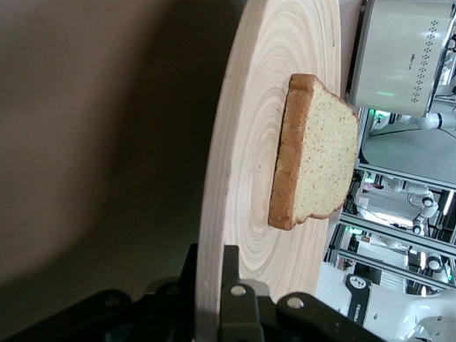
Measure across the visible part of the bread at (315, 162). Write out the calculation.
Physical span ≈ 10.6 cm
Endpoints: (307, 218), (327, 89)
Apparent span = √((327 - 307)² + (218 - 89)²) = 131 px
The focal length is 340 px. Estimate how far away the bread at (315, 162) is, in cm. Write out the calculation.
Distance = focal length · physical span / apparent span = 340 · 10.6 / 131 = 27.5 cm
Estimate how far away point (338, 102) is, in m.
0.29
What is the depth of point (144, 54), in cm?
15.1
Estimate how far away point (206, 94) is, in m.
0.21
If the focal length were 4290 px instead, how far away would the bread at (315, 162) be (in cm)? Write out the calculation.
Distance = focal length · physical span / apparent span = 4290 · 10.6 / 131 = 347.1 cm
